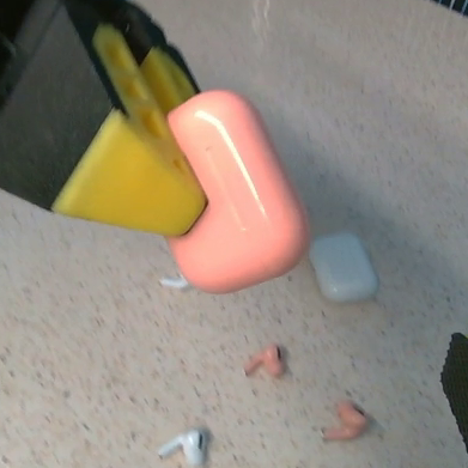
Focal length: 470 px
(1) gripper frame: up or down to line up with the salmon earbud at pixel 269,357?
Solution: down
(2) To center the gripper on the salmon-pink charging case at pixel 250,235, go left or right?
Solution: right
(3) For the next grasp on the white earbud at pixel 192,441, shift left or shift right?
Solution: left
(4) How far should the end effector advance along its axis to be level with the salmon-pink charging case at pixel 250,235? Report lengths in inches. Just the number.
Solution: 2
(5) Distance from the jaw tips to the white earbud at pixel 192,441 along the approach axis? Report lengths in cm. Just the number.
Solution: 13
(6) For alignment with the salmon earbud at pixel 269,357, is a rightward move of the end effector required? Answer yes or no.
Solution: Yes.
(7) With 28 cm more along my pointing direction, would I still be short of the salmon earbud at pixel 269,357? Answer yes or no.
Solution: No.
